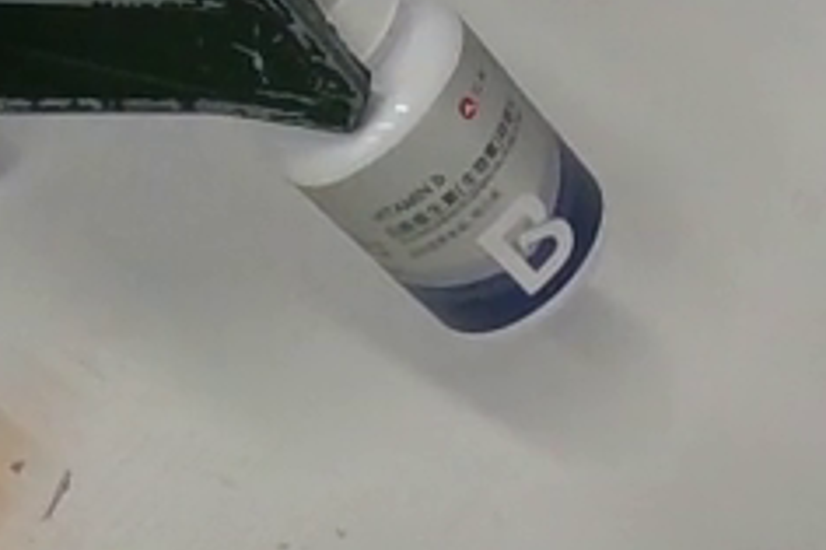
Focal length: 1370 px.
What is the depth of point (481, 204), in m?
0.29
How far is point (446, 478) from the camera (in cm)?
39.6
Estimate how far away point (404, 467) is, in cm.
39.8
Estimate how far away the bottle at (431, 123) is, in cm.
28.7
